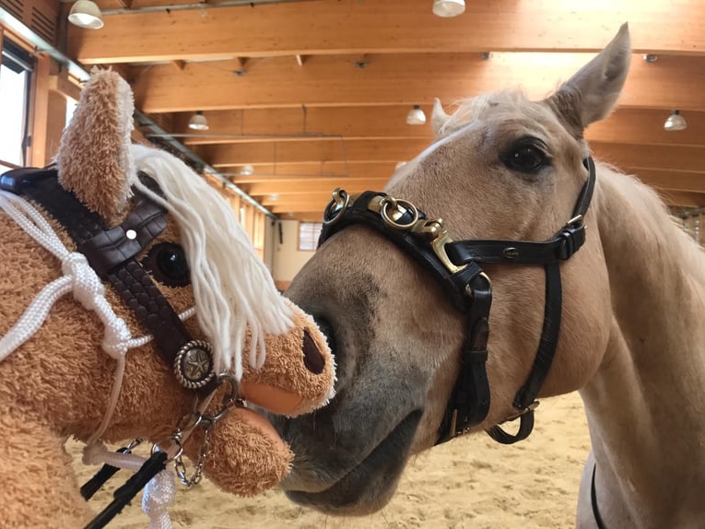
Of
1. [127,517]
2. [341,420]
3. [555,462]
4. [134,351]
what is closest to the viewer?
[134,351]

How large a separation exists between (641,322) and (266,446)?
114cm

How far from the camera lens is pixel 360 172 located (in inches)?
542

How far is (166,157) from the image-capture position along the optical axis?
0.63 m

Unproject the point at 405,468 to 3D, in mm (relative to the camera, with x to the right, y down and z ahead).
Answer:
(104, 402, 1024)

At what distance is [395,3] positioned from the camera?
20.1ft

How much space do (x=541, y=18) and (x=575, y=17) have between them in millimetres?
364

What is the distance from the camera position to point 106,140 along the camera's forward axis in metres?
0.54

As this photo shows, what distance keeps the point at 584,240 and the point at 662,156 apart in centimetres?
1136

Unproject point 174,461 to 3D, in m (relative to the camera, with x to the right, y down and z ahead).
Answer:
(-0.21, 0.23, 0.61)

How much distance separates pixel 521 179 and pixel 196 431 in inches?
35.0

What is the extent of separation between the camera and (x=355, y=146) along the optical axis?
1177cm

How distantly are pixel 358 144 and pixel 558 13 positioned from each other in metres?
6.30

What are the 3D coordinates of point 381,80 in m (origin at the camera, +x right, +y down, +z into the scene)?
(0.44, -2.75, 7.76)

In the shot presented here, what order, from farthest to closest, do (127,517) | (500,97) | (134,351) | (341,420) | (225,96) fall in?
(225,96) → (127,517) → (500,97) → (341,420) → (134,351)

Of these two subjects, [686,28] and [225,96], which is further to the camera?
[225,96]

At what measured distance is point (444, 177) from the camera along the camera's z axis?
1.17 m

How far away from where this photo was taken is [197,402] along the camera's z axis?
1.92ft

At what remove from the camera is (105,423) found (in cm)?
55

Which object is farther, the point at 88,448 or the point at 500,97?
the point at 500,97

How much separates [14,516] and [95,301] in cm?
19

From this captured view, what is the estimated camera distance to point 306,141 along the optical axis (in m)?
11.7

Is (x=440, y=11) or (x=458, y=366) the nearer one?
(x=458, y=366)
